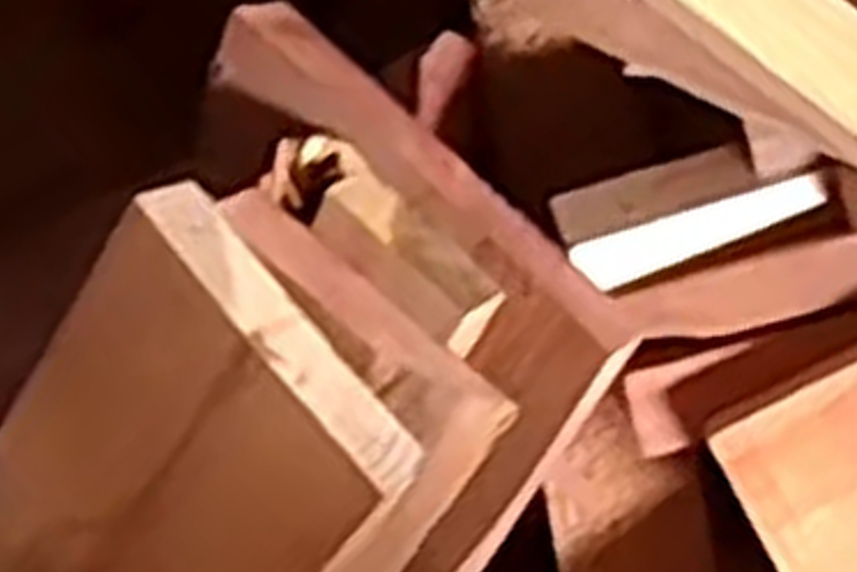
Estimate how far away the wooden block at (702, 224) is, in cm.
100.5
